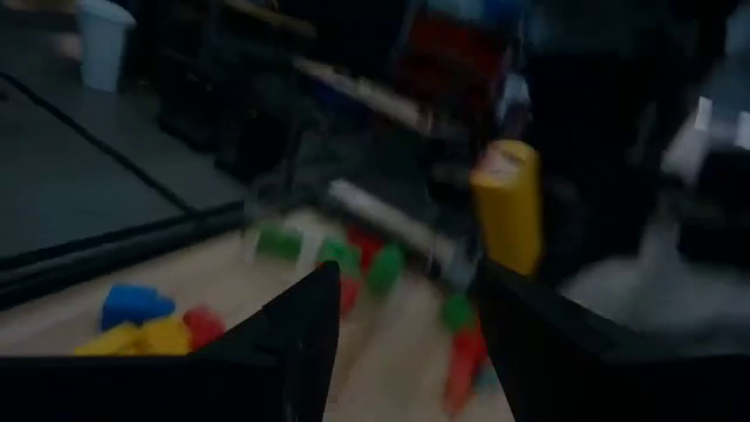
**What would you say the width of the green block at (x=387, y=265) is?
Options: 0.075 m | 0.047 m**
0.047 m

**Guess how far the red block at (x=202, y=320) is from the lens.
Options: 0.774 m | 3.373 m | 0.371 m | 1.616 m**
0.371 m

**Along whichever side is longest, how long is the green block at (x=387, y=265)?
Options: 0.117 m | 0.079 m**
0.079 m

